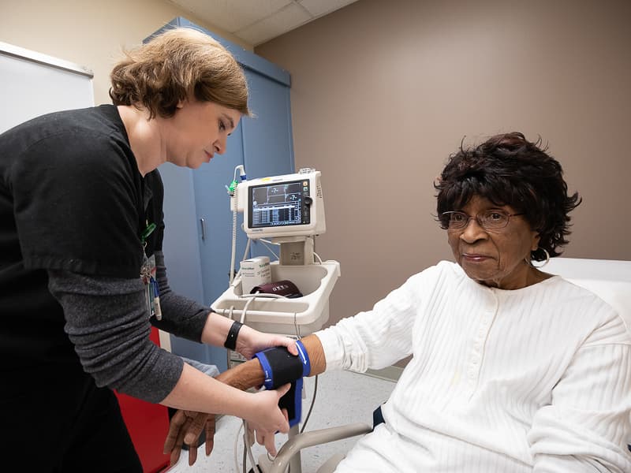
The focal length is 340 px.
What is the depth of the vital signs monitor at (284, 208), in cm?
139.5
